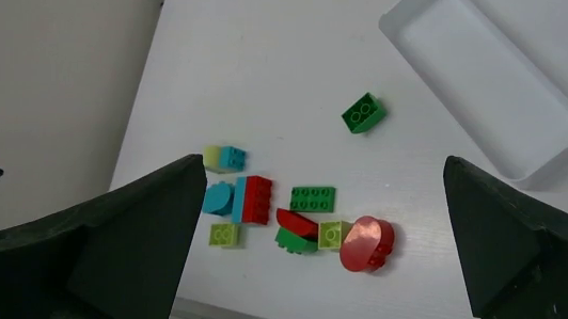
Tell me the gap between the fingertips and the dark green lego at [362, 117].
Around 37.4 cm.
